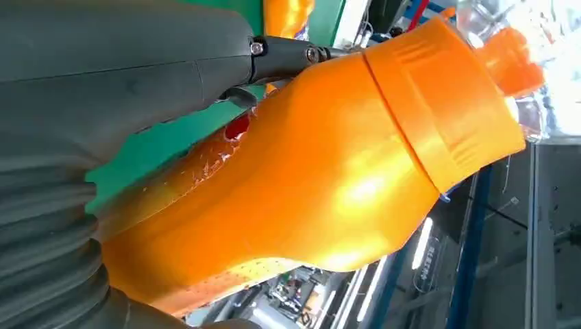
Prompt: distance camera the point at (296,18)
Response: roughly 39.0cm

